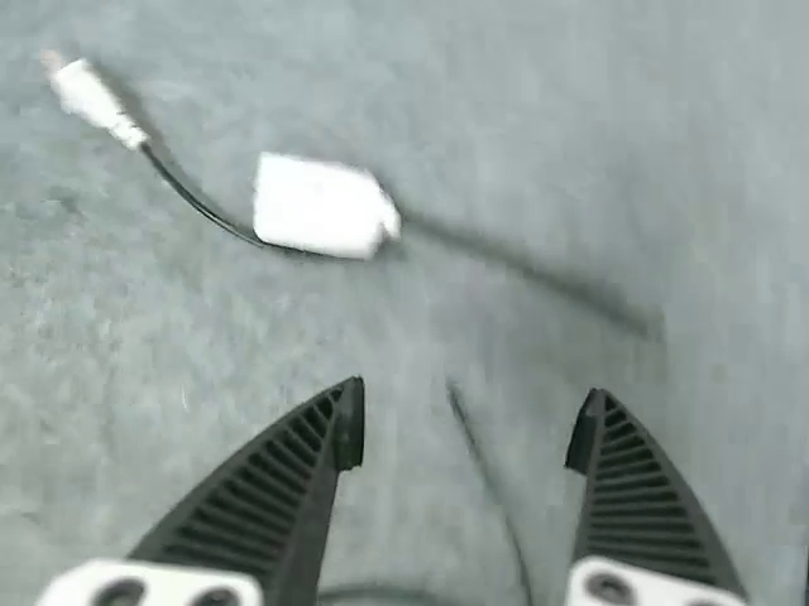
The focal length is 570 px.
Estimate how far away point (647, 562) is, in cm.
8.1
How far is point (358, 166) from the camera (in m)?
0.263
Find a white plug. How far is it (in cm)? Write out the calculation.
Pixel: (82, 94)
Edges: (75, 113), (107, 86)
Apparent span = √((107 − 75)² + (113 − 86)²) = 42 px
Actual span ≈ 1.8 cm
Depth = focal length × actual span ÷ apparent span = 570 × 1.8 ÷ 42 = 24.4 cm
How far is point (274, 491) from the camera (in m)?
0.093
